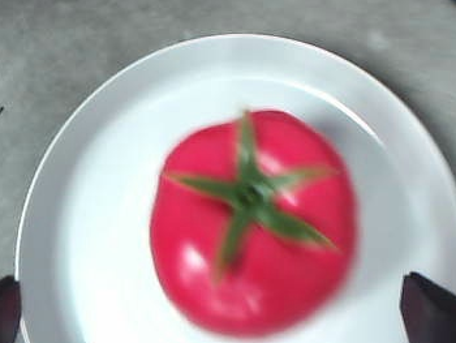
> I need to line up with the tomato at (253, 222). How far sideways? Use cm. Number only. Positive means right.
1.3
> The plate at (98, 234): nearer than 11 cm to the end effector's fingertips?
nope
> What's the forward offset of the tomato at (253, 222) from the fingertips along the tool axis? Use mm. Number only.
68
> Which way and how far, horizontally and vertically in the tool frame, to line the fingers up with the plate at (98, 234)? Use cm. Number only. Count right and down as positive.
[-5.2, 6.0]
